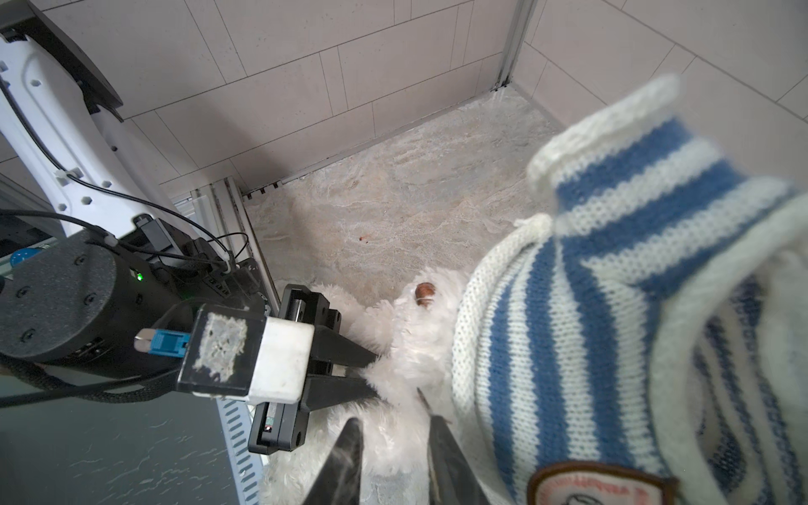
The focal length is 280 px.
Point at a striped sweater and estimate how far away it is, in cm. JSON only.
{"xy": [607, 353], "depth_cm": 7.9}
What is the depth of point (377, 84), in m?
0.62
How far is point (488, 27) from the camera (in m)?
0.65
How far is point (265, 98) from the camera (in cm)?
53.7
